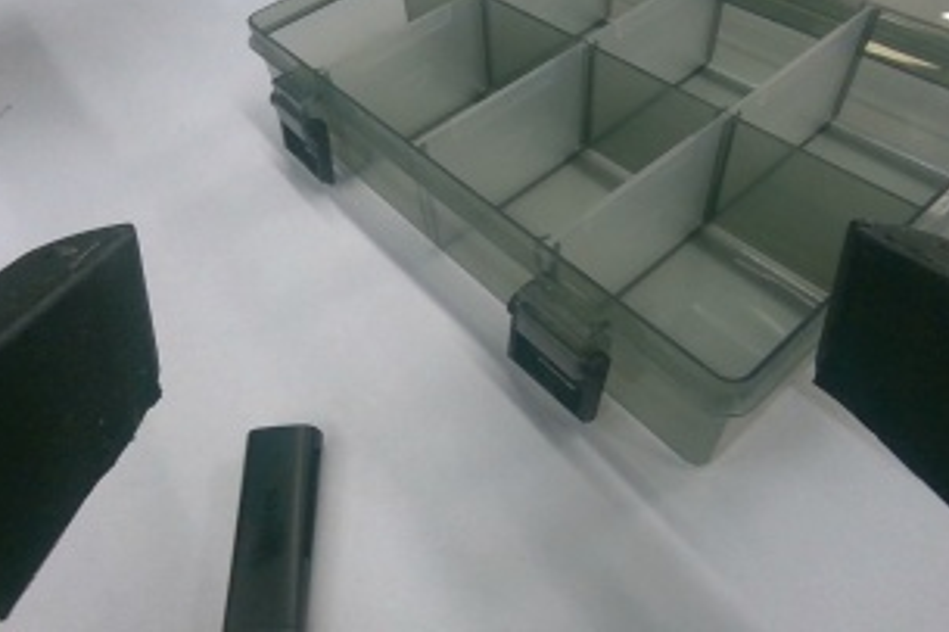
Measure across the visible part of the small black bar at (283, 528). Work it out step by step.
Real size ≈ 1.7 cm
Endpoints: (238, 525), (313, 531)
Size in the image = √((313 - 238)² + (531 - 525)²) = 75 px
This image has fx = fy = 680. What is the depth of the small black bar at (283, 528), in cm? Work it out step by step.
Distance = focal length · real size / size in the image = 680 · 1.7 / 75 = 15.4 cm
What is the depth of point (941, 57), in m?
0.181
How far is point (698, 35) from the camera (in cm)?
22.8
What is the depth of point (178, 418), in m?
0.179
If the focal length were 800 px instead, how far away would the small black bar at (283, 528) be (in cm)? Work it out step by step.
Distance = focal length · real size / size in the image = 800 · 1.7 / 75 = 18.1 cm
